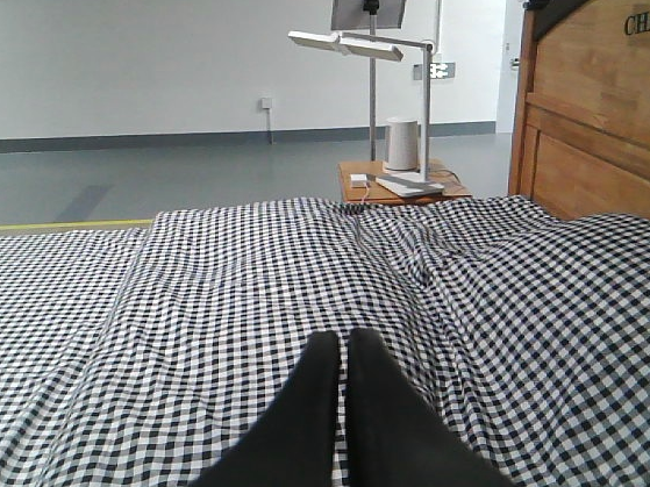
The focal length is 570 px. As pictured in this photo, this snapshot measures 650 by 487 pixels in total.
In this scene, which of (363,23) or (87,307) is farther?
(363,23)

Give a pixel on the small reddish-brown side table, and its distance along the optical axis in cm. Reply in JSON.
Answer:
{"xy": [372, 198], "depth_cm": 181.3}

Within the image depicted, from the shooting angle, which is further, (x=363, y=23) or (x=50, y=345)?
(x=363, y=23)

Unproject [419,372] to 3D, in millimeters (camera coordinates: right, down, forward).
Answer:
(133, 183, 809)

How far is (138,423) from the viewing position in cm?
70.7

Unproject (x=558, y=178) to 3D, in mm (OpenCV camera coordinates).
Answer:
(578, -160, 1400)

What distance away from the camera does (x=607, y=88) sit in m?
1.110

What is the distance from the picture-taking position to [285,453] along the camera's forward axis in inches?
2.89

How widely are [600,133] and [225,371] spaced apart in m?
0.886

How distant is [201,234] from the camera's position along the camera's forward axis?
1.354 metres

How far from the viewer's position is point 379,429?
80mm

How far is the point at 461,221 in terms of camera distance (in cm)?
144.6

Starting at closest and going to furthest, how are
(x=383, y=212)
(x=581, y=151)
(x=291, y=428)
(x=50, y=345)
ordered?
(x=291, y=428) < (x=50, y=345) < (x=581, y=151) < (x=383, y=212)

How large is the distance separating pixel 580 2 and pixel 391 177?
2.934 feet

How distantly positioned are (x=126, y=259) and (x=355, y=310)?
70.0 centimetres

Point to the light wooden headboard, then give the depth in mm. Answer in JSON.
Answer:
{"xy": [621, 121], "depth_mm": 1072}

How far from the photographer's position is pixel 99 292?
1.227m

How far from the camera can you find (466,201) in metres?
1.559

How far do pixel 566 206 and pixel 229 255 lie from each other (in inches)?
31.76
